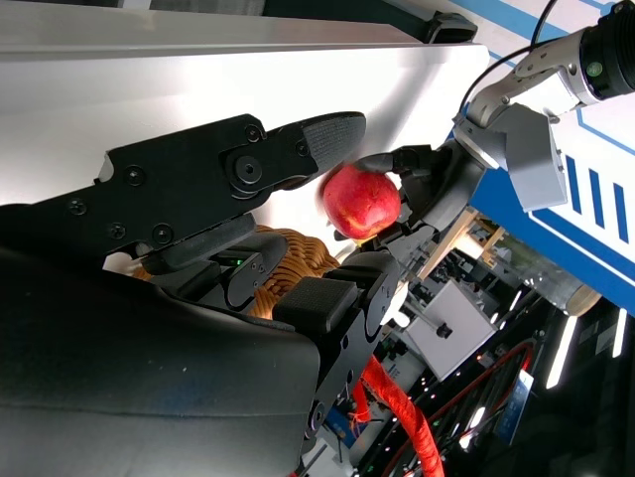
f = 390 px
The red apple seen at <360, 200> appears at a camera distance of 38.2 centimetres.
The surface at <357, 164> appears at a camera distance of 39.1 centimetres.
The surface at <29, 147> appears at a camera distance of 15.3 centimetres.
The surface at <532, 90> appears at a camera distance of 32.6 centimetres.
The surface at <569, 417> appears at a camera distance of 384.6 centimetres.
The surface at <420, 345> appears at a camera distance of 183.5 centimetres.
